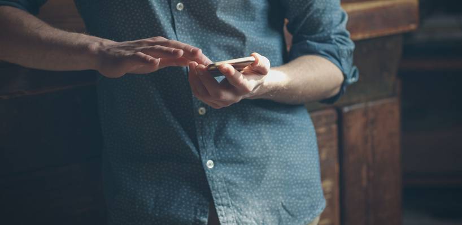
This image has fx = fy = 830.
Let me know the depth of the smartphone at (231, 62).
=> Looking through the camera, the smartphone at (231, 62) is about 1417mm away.
